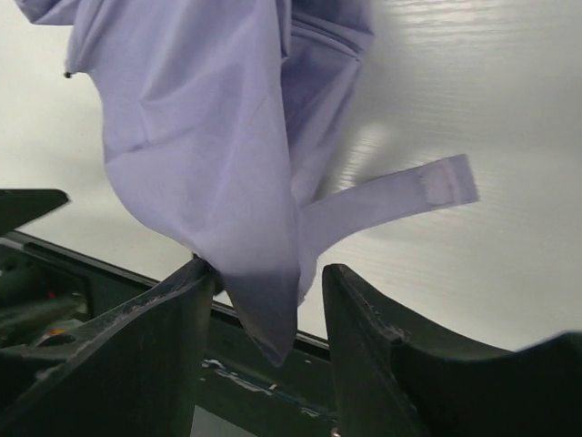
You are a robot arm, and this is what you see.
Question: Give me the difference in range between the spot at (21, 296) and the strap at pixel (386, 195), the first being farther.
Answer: roughly 20.4 centimetres

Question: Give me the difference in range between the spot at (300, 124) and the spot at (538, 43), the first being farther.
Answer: roughly 5.4 centimetres

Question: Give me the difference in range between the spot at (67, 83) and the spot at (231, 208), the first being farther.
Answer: roughly 24.5 centimetres

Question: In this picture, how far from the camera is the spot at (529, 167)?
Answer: roughly 22.4 centimetres

